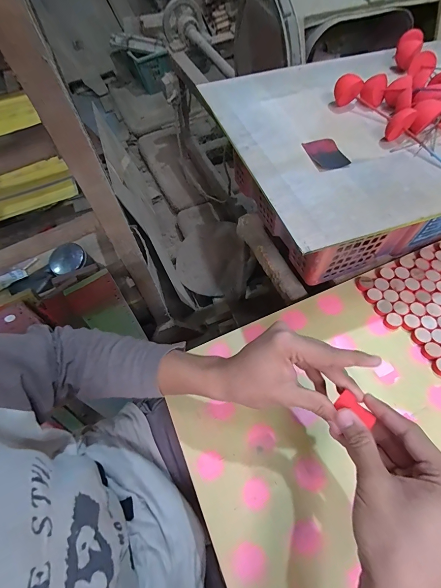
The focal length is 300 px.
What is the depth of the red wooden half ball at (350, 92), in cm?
42.6
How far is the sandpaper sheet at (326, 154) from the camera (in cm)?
37.5
